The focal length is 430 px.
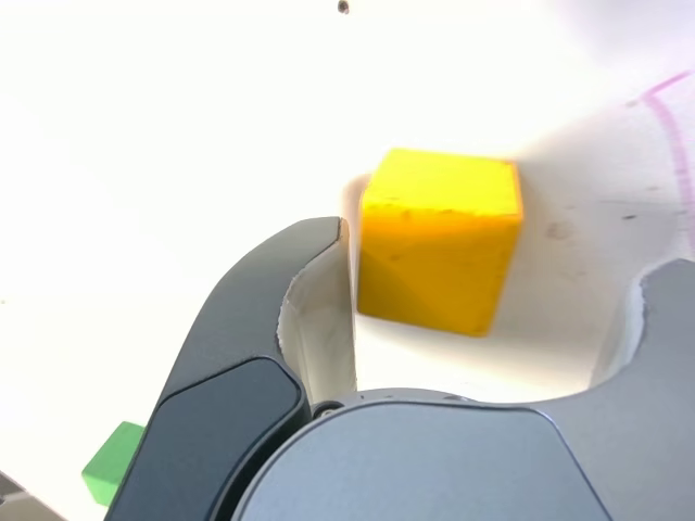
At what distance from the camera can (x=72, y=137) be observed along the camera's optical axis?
0.564 ft

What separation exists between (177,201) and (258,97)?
2.41 inches

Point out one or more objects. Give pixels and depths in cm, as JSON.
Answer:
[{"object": "pale tabletop", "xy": [163, 131], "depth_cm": 15.9}]

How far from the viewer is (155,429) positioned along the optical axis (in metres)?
0.065

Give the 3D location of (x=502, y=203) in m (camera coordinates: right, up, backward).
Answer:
(0.040, 0.015, -0.107)

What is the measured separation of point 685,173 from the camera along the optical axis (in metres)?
0.118

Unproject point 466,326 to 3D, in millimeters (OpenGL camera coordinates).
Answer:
(35, -19, -123)

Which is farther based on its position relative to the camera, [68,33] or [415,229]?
[68,33]

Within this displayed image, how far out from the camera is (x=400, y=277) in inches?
4.68

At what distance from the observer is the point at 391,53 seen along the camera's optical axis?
121 mm

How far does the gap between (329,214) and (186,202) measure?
0.203 feet

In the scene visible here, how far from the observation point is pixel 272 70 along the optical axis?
0.437 ft

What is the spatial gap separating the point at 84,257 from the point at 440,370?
0.182 metres

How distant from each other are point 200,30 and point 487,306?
123mm

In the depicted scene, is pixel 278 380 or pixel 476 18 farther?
pixel 476 18

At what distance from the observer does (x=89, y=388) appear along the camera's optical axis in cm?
28.0

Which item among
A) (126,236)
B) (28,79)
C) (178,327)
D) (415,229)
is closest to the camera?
(415,229)

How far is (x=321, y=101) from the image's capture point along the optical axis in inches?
5.29
